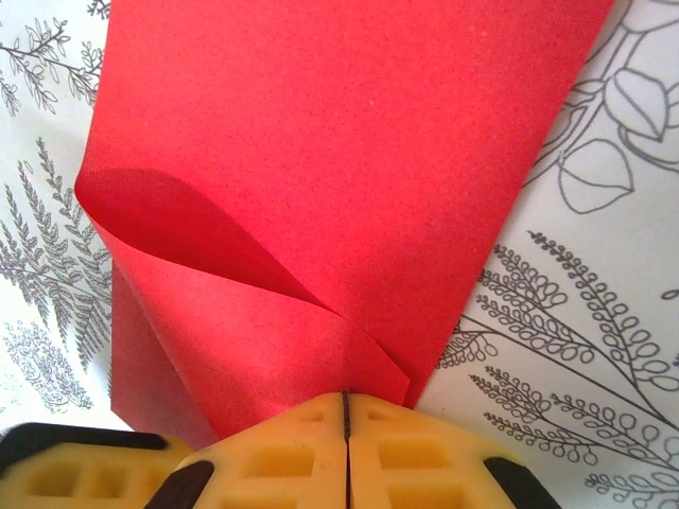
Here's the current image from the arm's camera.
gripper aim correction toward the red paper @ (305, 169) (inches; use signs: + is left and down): 0, -2
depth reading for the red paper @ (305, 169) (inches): 3
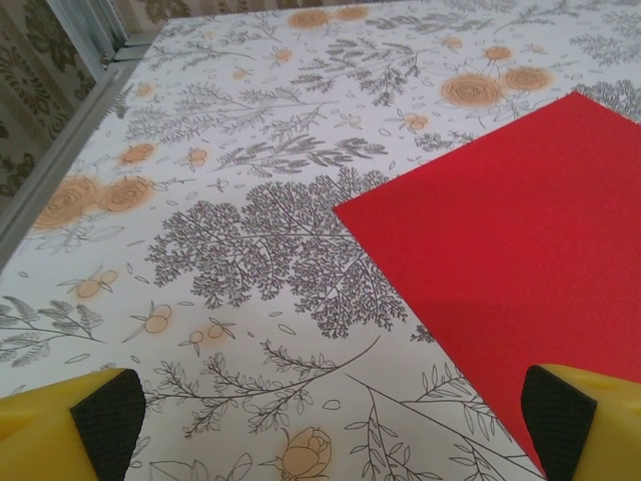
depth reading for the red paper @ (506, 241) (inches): 8
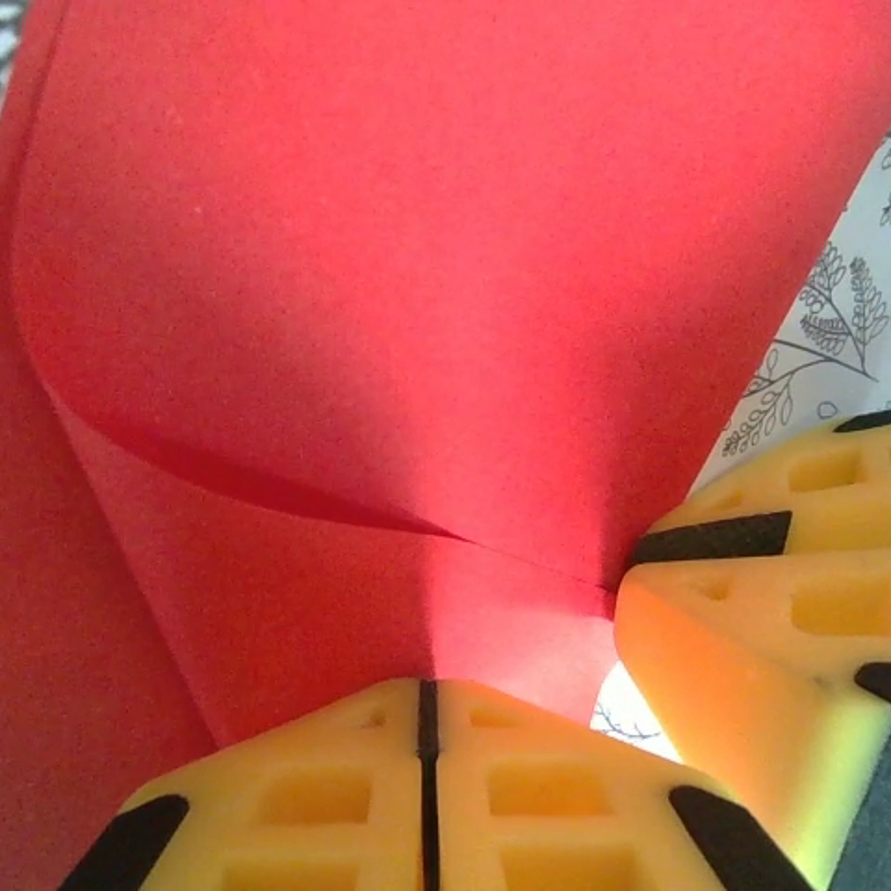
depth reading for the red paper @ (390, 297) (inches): 3
